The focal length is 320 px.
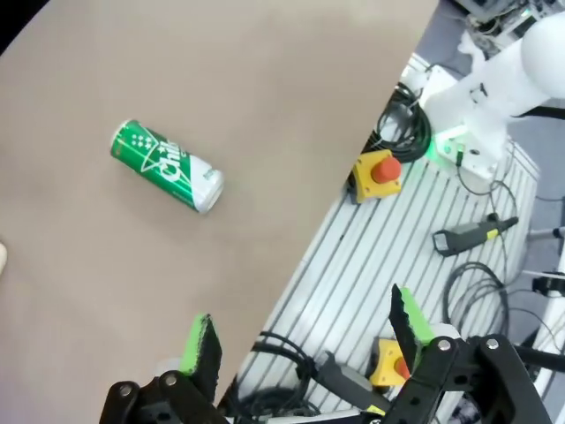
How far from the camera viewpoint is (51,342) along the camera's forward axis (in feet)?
1.034

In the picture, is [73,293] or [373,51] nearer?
[73,293]

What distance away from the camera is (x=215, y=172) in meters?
0.342

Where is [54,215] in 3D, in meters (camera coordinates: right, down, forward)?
(-0.292, -0.003, 0.336)

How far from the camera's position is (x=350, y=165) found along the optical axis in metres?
0.420

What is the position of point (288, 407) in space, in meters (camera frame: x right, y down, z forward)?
(0.007, 0.314, 0.466)

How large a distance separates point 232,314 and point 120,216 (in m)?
0.180

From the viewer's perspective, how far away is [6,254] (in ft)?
1.024

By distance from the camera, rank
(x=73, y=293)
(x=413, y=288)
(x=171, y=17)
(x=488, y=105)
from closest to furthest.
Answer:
(x=73, y=293)
(x=171, y=17)
(x=488, y=105)
(x=413, y=288)

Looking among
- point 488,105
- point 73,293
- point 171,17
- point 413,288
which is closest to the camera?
point 73,293

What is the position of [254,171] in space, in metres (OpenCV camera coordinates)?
(-0.036, -0.056, 0.394)

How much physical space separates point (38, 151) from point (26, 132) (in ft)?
0.138

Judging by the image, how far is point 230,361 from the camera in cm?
36.0

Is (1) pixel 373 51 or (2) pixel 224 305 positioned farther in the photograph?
(1) pixel 373 51

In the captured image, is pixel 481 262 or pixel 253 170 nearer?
pixel 253 170

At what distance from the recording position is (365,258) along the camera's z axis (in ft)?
1.801

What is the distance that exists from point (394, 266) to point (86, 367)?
1.702ft

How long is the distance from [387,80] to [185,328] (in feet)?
1.487

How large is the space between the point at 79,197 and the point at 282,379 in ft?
1.386

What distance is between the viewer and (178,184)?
0.327 metres

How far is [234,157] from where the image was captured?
391 millimetres

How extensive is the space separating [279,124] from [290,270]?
0.614 feet

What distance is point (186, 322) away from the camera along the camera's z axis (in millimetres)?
356
